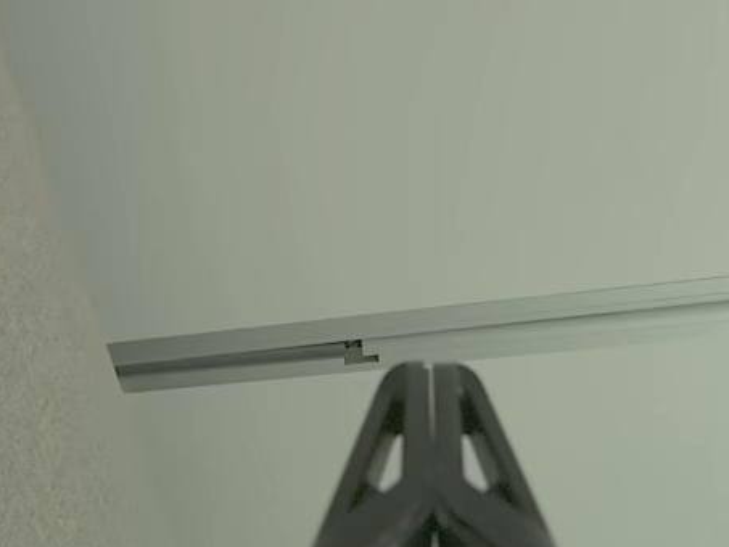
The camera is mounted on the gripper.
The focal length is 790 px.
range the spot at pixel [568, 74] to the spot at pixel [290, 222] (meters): 0.226
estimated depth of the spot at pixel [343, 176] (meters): 0.572
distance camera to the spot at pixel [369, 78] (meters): 0.539
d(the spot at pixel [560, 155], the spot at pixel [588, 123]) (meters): 0.030
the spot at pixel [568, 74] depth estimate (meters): 0.536
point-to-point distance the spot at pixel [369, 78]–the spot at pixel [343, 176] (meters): 0.073
